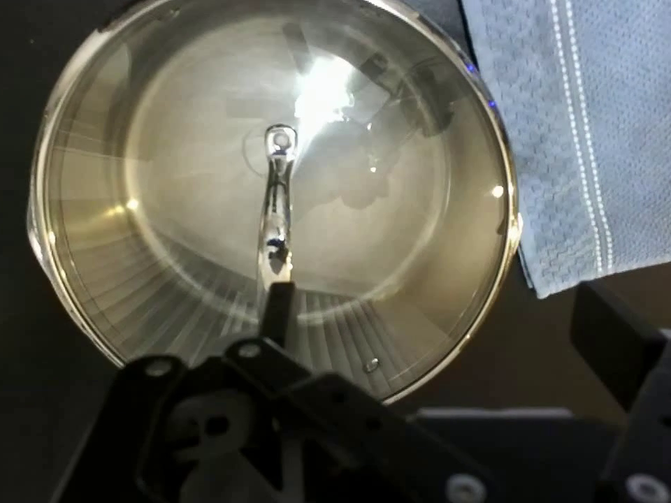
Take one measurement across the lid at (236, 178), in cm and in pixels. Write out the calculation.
True span ≈ 24.2 cm
Edge pixels: (40, 150), (512, 218)
Span in pixels = √((512 − 40)² + (218 − 150)²) = 477 px
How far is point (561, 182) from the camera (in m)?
0.382
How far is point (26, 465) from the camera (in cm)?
46.8
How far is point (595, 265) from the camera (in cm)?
41.0
